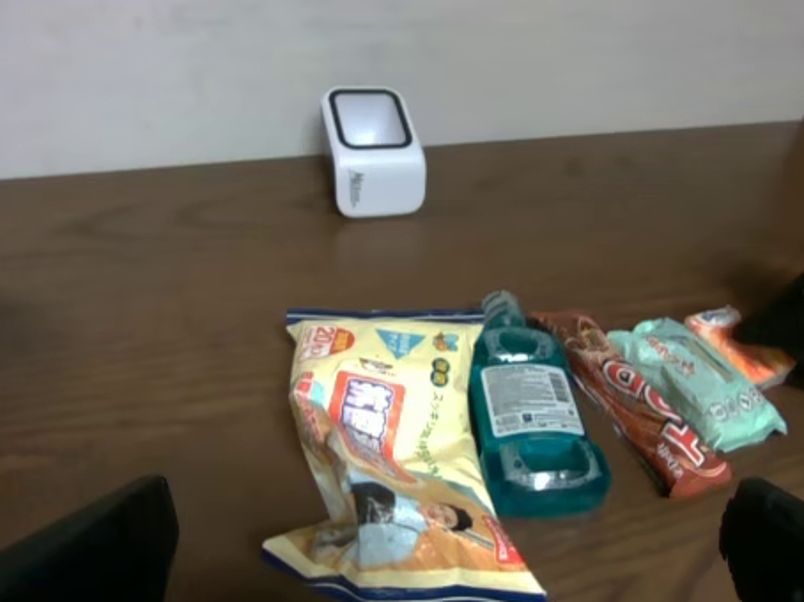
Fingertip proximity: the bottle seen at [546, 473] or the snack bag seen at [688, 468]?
The bottle
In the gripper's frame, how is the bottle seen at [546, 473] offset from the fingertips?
5.7 cm to the right / 15.7 cm down / 18.2 cm forward
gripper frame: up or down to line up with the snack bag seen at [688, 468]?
Down
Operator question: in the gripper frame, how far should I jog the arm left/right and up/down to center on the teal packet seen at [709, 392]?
18.5 cm to the right / 15.9 cm down
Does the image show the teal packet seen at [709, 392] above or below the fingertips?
Above
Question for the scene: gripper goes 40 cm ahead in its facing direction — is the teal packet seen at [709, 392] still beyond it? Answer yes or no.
No
